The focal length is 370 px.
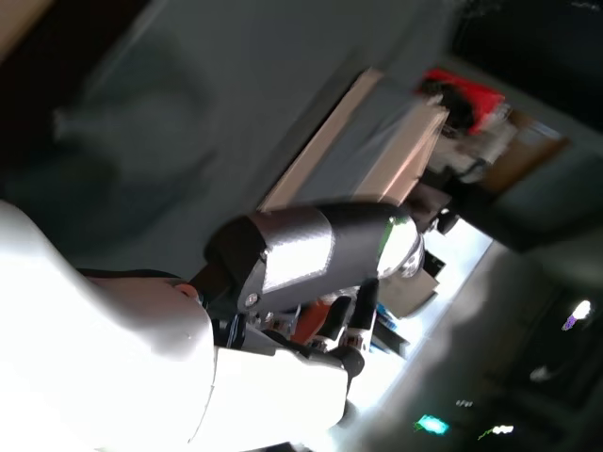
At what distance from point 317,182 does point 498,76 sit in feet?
10.96

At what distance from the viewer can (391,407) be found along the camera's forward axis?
4.55 m

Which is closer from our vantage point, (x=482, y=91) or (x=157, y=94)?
(x=157, y=94)

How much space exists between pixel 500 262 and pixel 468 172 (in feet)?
3.88

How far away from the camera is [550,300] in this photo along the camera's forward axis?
177.48 inches

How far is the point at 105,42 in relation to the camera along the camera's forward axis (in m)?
0.14

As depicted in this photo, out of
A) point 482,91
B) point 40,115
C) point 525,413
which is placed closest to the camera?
point 40,115

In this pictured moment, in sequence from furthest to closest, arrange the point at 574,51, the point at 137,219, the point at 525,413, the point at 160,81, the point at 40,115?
the point at 525,413, the point at 574,51, the point at 137,219, the point at 160,81, the point at 40,115

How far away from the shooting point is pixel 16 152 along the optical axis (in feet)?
0.43

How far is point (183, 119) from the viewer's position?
0.20 m

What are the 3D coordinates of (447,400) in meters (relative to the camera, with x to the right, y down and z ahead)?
(1.766, 2.137, 4.557)

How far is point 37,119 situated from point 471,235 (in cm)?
499.7

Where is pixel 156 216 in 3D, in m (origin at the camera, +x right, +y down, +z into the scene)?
(-0.091, -0.008, 0.228)

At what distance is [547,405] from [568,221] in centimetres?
214.7

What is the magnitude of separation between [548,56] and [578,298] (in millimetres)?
3113

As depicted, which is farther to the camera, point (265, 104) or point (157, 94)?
point (265, 104)

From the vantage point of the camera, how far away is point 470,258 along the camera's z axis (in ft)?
15.01

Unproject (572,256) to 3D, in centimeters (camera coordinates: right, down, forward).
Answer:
(322.9, 34.0, 442.2)

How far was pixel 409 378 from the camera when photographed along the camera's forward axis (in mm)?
4548

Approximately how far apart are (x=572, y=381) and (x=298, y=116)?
17.384 feet

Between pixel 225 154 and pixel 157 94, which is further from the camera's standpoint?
pixel 225 154

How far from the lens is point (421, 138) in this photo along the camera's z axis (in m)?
0.35

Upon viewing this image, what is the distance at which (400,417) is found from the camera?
179.94 inches
